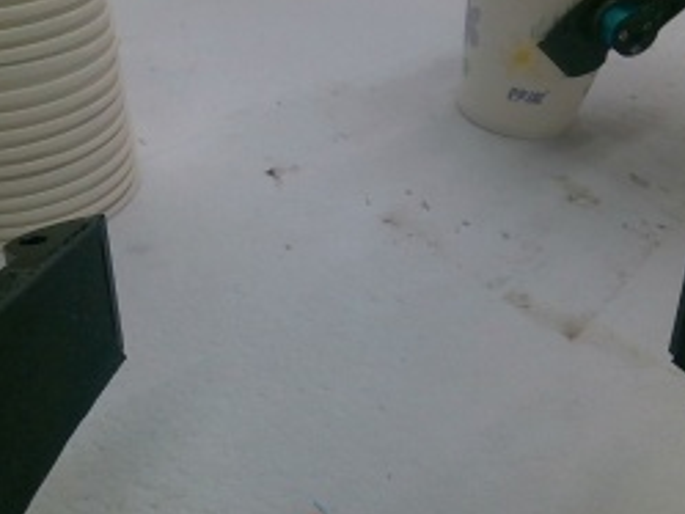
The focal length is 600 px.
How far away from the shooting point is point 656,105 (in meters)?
0.297

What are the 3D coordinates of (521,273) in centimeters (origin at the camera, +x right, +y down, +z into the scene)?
(5.6, 0.5, 18.9)

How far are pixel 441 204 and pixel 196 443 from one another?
0.122 meters

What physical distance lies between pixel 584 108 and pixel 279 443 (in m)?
0.232

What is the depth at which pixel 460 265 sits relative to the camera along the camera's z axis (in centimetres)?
19.0

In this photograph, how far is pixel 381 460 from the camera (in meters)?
0.135

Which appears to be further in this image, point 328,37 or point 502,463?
point 328,37

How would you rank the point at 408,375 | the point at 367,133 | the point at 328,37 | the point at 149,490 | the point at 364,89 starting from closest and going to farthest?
the point at 149,490, the point at 408,375, the point at 367,133, the point at 364,89, the point at 328,37

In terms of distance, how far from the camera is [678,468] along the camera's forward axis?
13.8 cm

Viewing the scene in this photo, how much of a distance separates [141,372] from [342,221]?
85 mm

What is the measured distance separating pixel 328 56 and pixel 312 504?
0.252m

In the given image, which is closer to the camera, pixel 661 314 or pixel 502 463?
pixel 502 463

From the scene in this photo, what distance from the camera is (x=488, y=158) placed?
24.5cm

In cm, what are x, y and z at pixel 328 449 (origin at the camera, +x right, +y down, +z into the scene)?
(-0.3, 4.3, 13.6)

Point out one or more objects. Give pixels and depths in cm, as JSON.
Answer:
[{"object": "single white paper cup", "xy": [521, 20], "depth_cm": 22.5}]

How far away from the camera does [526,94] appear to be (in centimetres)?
24.5

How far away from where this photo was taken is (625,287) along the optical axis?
187mm

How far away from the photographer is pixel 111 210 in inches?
7.79
